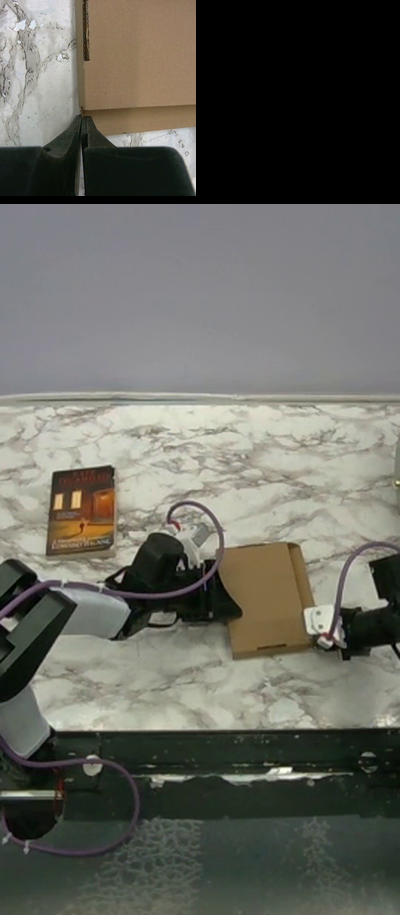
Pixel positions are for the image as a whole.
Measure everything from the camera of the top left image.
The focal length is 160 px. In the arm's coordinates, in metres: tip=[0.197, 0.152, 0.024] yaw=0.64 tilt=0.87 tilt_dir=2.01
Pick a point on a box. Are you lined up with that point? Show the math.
Box: pixel (150, 53)
Going straight down, the gripper lands at: (80, 116)
Error right in the image ≈ 0.059 m
Error up in the image ≈ 0.059 m
Image right, in the arm's axes = (cos(yaw), sin(yaw)) = (cos(0.64), sin(0.64)) = (0.802, 0.597)
Image up, in the arm's axes = (-sin(yaw), cos(yaw)) = (-0.597, 0.802)
Move = error right · image right + error up · image up = 0.059 · (0.802, 0.597) + 0.059 · (-0.597, 0.802) = (0.012, 0.083) m
Target = tip + move = (0.197, 0.152) + (0.012, 0.083) = (0.209, 0.235) m
Distance to move = √(0.012² + 0.083²) = 0.084 m
Lined up (within 0.02 m)? 0.084 ≥ 0.02, so no
